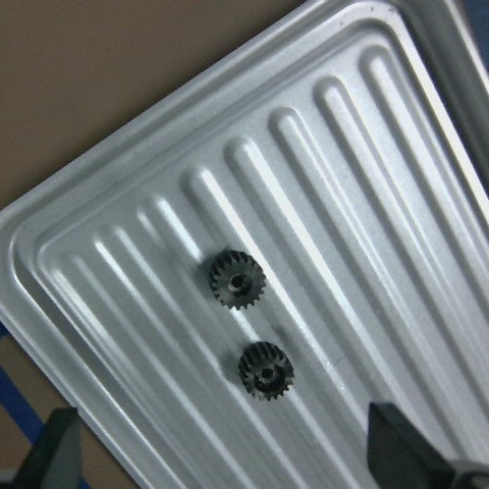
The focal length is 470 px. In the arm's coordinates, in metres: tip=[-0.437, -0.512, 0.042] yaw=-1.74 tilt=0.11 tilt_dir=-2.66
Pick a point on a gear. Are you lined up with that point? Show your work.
Gear: pixel (266, 369)
Where the gripper would land: (207, 366)
Error right in the image: about 0.024 m
Error up in the image: about -0.001 m
Image right, in the arm's axes = (cos(yaw), sin(yaw)) = (cos(-1.74), sin(-1.74)) = (-0.168, -0.986)
Image up, in the arm's axes = (-sin(yaw), cos(yaw)) = (0.986, -0.168)
Move = error right * image right + error up * image up = 0.024 * (-0.168, -0.986) + (-0.001) * (0.986, -0.168) = (-0.005, -0.023) m
New position = tip + move = (-0.437, -0.512) + (-0.005, -0.023) = (-0.442, -0.535) m
Distance to move = sqrt((-0.005)^2 + (-0.023)^2) = 0.024 m
Lined up (within 0.02 m)? 0.024 >= 0.02, so no
